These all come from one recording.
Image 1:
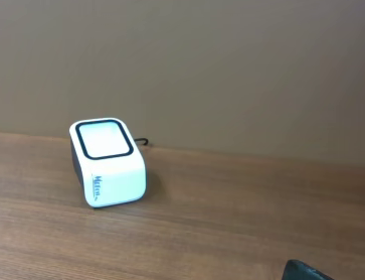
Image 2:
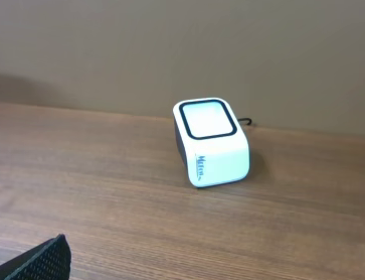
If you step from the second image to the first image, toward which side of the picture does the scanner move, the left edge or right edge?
left edge
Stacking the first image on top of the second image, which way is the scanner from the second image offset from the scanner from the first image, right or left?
right
